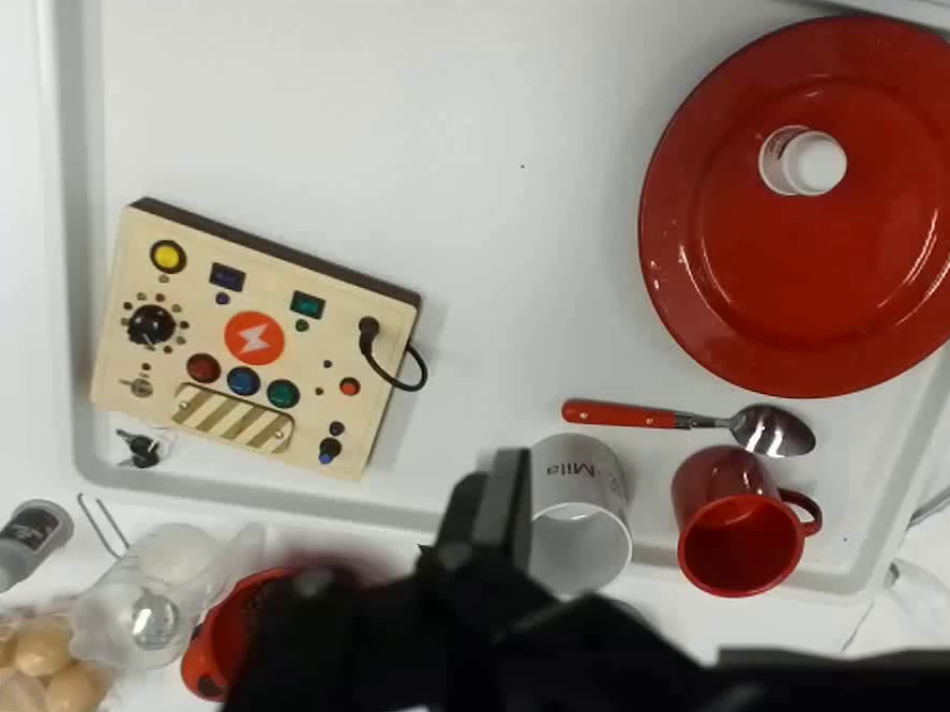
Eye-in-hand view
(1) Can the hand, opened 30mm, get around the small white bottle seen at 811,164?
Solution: No.
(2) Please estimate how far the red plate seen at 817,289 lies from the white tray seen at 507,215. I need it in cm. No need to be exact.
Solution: 23
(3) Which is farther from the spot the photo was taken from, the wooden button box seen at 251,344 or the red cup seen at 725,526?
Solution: red cup
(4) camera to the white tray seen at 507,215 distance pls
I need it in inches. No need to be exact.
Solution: 21
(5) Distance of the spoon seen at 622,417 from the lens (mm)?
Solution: 599
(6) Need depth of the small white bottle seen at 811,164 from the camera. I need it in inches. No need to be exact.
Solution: 18
